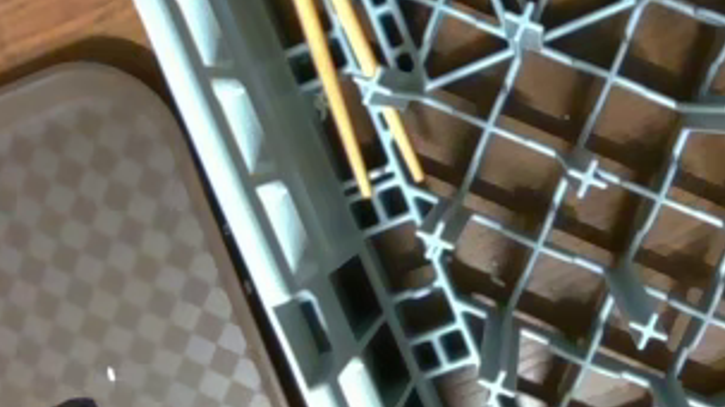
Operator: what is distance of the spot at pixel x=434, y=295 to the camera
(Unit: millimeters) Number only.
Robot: 340
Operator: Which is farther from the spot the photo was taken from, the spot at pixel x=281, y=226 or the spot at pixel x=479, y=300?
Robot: spot at pixel x=479, y=300
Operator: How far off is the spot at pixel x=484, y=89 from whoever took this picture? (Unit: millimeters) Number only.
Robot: 324
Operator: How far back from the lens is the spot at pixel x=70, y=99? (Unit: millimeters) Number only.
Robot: 372
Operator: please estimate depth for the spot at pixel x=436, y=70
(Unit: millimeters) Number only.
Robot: 327
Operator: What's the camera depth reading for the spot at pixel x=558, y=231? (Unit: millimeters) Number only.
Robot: 331
